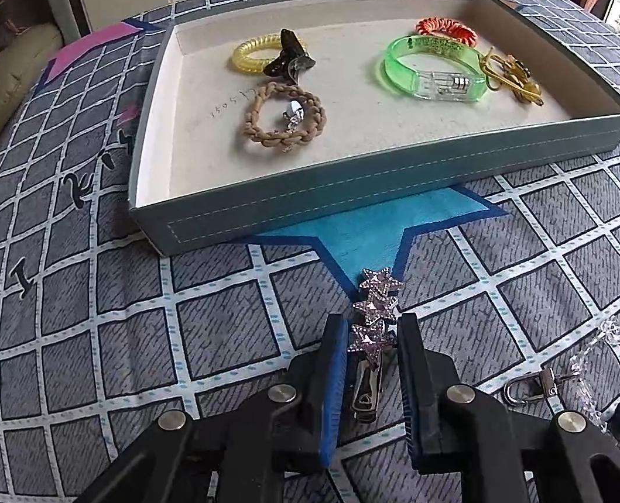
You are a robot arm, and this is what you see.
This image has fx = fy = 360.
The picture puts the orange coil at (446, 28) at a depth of 25 centimetres.
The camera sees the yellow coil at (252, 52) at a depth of 25 centimetres.
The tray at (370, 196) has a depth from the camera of 16 centimetres.
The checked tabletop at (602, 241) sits 14 centimetres from the camera.
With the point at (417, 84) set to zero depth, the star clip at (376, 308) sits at -6 centimetres.
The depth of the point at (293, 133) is 17 centimetres.
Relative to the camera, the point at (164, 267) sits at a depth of 16 centimetres.
